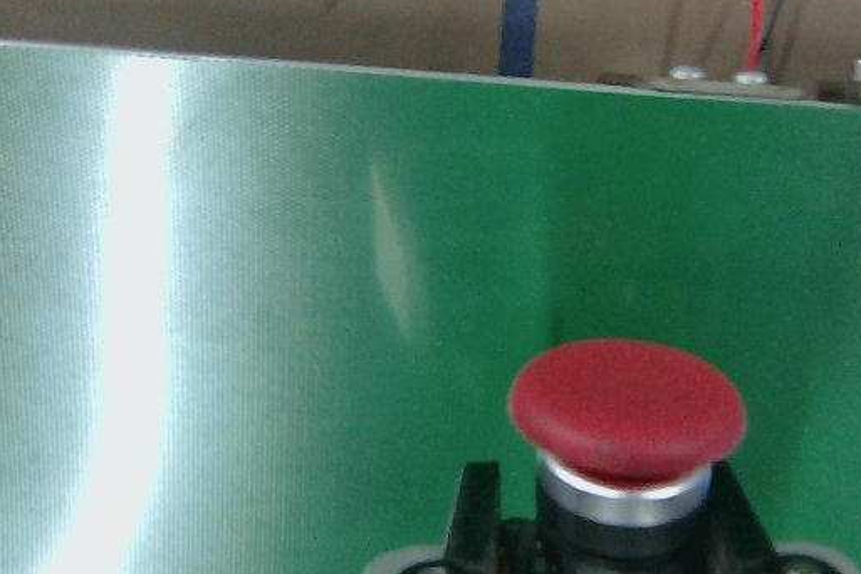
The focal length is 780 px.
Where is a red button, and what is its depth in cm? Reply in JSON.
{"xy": [628, 412], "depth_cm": 13.3}
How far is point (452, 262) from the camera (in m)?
0.17
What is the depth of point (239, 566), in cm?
18.8
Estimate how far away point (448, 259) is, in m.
0.17
